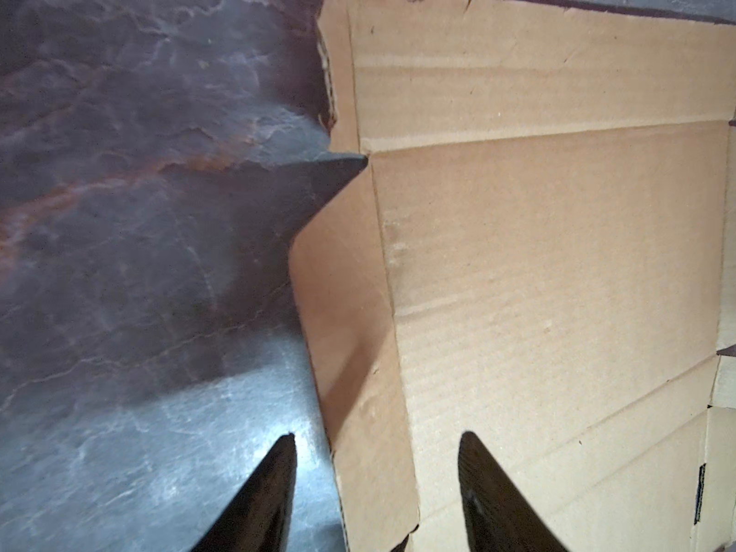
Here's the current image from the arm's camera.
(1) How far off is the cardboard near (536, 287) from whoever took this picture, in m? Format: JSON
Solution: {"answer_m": 0.159}
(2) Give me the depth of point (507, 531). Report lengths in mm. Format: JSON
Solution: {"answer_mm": 61}
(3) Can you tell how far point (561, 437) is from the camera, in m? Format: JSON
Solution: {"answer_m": 0.182}
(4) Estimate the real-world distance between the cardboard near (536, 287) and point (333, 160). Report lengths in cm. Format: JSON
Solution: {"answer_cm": 11.8}
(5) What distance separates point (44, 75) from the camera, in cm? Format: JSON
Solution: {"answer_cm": 8.9}
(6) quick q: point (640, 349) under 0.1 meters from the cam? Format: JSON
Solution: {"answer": false}
